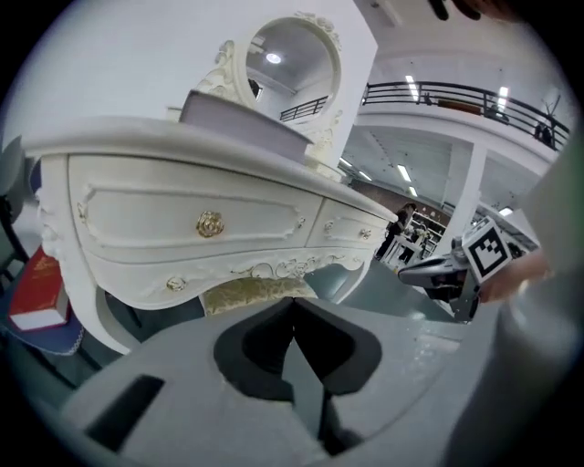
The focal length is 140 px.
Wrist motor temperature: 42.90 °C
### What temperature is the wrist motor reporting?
The wrist motor is reporting 42.90 °C.

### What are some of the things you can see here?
A white dressing table, a mirror, a red book, a blue seat, a railing, ceiling lights and a black-and-white marker.

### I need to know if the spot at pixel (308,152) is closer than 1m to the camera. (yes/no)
Yes

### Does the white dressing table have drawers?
Yes, it does.

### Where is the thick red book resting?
The red book is on the seat of a dark blue chair at the left.

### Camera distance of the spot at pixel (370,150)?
3.5m

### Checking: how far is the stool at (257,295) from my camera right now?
0.4m

